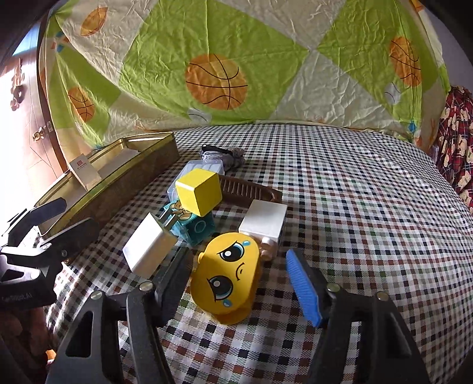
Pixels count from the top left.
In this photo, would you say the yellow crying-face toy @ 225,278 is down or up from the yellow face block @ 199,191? down
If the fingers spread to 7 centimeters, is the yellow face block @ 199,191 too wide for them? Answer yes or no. no
